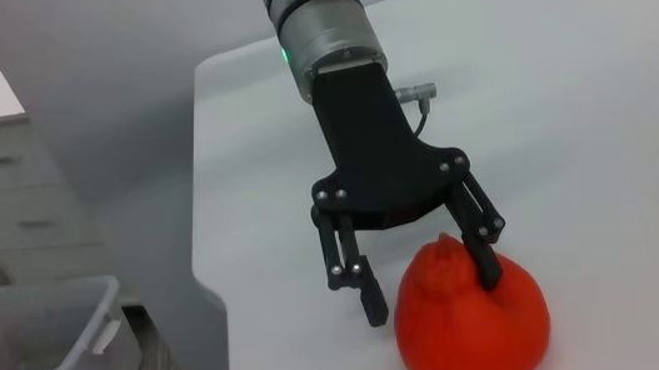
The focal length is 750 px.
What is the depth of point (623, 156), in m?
0.539
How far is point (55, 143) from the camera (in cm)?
90.4
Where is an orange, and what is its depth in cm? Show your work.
Pixel: (472, 325)
Opposite edges: (398, 298), (544, 353)
Apparent span = √((544 - 398)² + (353 - 298)²) = 156 px
Real span ≈ 8.0 cm
Depth = focal length · real span / apparent span = 750 · 8.0 / 156 = 38.5 cm
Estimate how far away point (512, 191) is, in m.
0.537
